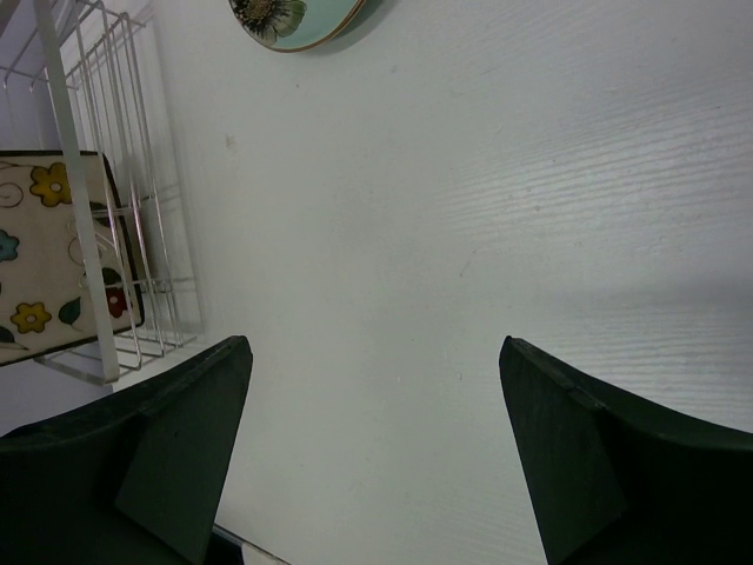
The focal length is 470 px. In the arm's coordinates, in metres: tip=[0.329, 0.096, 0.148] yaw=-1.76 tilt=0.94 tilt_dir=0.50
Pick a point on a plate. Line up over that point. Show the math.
Plate: at (288, 26)
Where the gripper would land: (547, 280)
Gap right in the picture ~ -0.196 m
Gap up in the picture ~ 0.170 m
Picture right, in the arm's axes = (cos(yaw), sin(yaw)) = (cos(-1.76), sin(-1.76)) = (-0.188, -0.982)
Picture up, in the arm's axes = (-sin(yaw), cos(yaw)) = (0.982, -0.188)
Move = gap right * picture right + gap up * picture up = -0.196 * (-0.188, -0.982) + 0.170 * (0.982, -0.188) = (0.204, 0.161) m
New position = tip + move = (0.329, 0.096) + (0.204, 0.161) = (0.533, 0.257) m
Distance to move = sqrt(0.204**2 + 0.161**2) = 0.260 m
Already lined up (within 0.02 m)? 0.260 >= 0.02, so no
